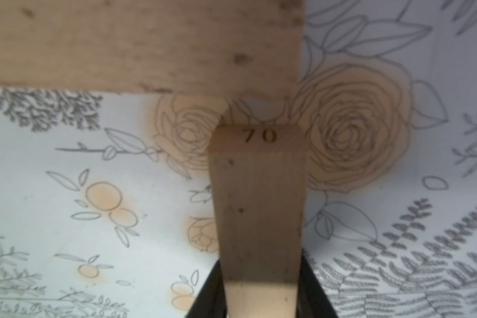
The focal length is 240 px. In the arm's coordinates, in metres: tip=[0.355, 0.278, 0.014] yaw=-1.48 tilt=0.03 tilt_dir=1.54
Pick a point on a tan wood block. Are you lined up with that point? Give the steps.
Tan wood block: pixel (50, 14)
Spot straight below the gripper: (259, 272)
Offset right in the image ≈ -0.040 m
Offset up in the image ≈ 0.087 m
Image right, in the arm's axes = (cos(yaw), sin(yaw)) = (cos(-1.48), sin(-1.48)) = (0.091, -0.996)
Image up, in the arm's axes = (-sin(yaw), cos(yaw)) = (0.996, 0.091)
Move = offset right * image right + offset up * image up = -0.040 * (0.091, -0.996) + 0.087 * (0.996, 0.091) = (0.083, 0.048) m
Goal = tip + move = (0.355, 0.278) + (0.083, 0.048) = (0.438, 0.326) m
Distance to move = sqrt(0.083^2 + 0.048^2) = 0.096 m
Lined up (within 0.02 m)? 0.096 >= 0.02, so no
